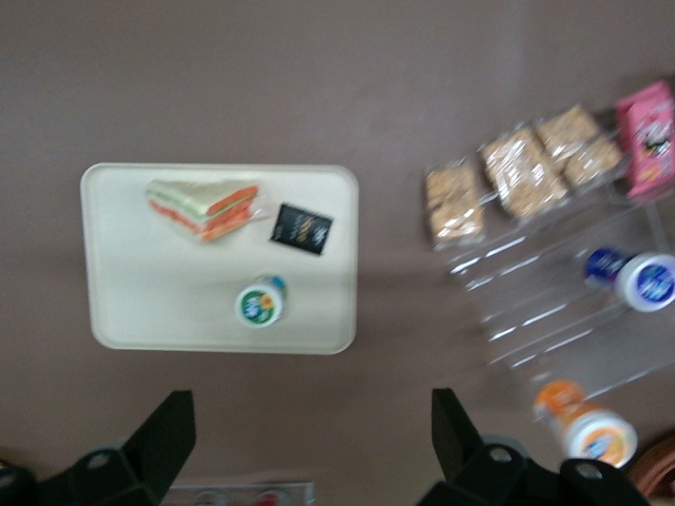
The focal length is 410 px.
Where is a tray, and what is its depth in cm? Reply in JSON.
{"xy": [137, 307], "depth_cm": 58.8}
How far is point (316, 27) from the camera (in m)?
0.528
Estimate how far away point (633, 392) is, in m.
0.600
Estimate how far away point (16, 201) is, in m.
0.567
